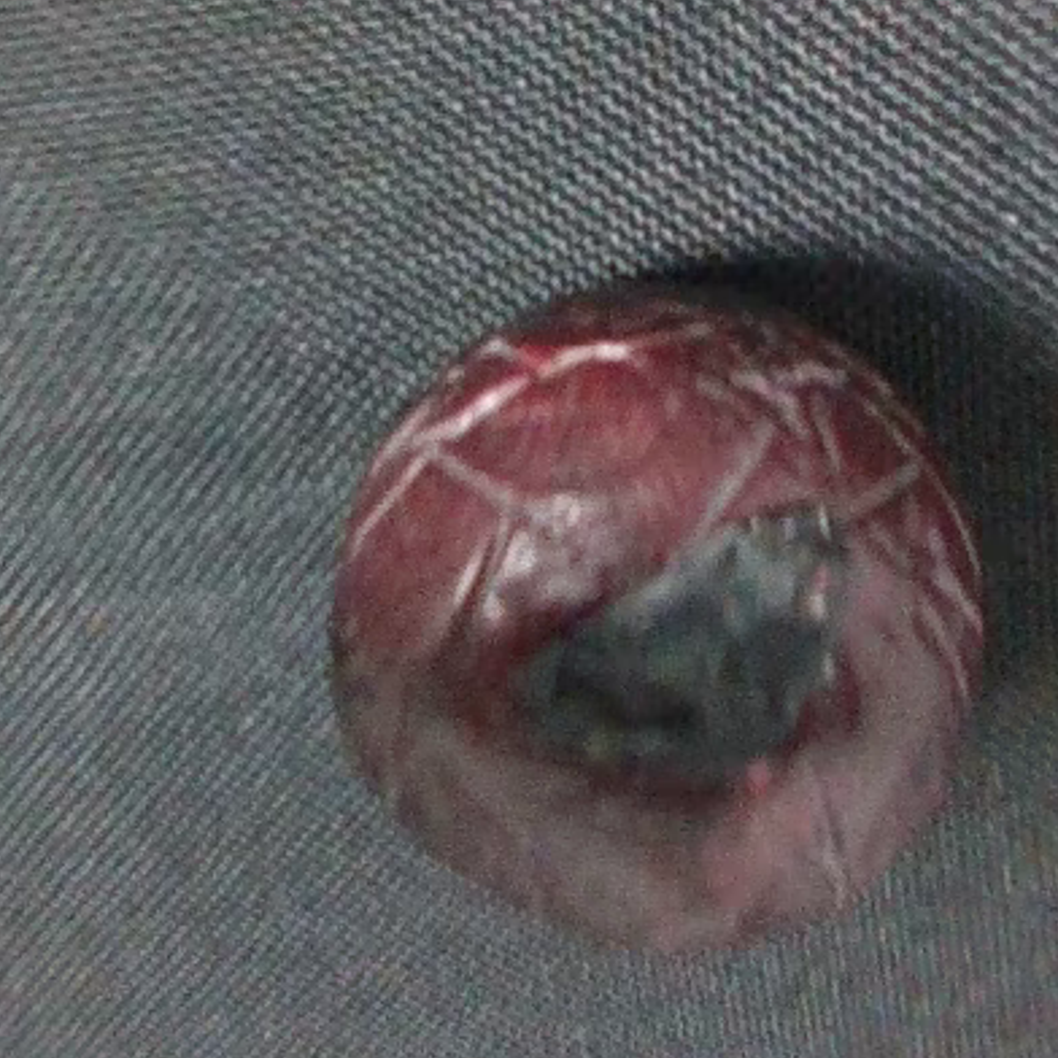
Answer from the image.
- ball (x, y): x=662, y=684
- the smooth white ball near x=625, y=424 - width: Not visible
